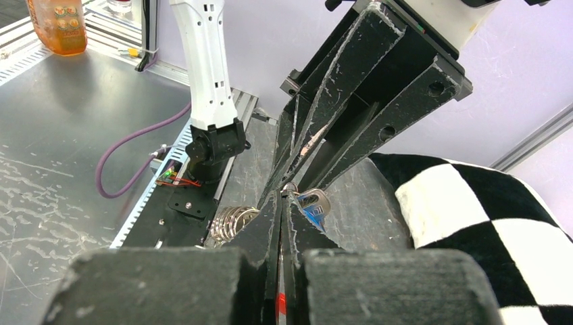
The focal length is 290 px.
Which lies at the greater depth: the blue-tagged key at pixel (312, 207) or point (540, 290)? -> point (540, 290)
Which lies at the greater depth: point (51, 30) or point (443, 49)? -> point (51, 30)
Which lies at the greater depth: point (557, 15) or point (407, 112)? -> point (557, 15)
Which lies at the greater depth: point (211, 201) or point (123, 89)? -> point (123, 89)
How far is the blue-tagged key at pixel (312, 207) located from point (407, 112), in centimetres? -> 7.2 cm
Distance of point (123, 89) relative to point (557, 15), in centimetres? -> 91.2 cm
